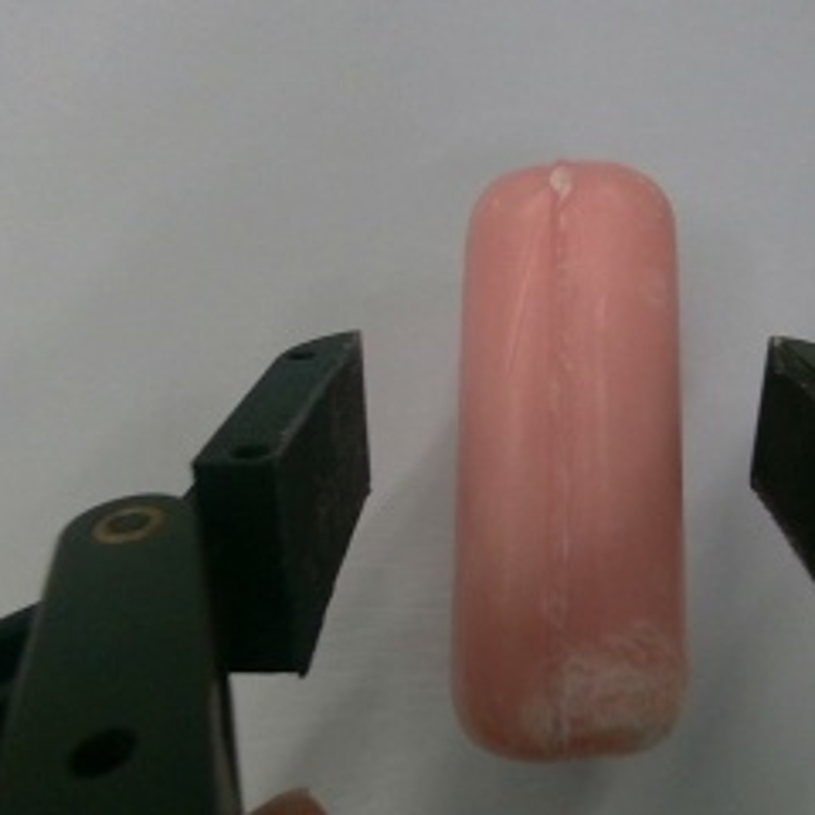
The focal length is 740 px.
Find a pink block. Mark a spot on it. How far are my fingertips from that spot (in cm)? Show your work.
Where the fingertips would meet: pixel (549, 376), depth: about 10.8 cm
Pink block: pixel (568, 670), depth: about 8.6 cm
Ahead = object depth - fingertip depth = 8.6 - 10.8 = -2.2 cm
Right of the fingertips: about 0.1 cm
Down from the fingertips: about 3.5 cm
Distance = sqrt(ahead^2 + right^2 + down^2) = sqrt((-2.2)^2 + 0.1^2 + 3.5^2) = 4.1 cm
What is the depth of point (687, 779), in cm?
13.3
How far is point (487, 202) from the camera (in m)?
0.103
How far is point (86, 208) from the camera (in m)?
0.153
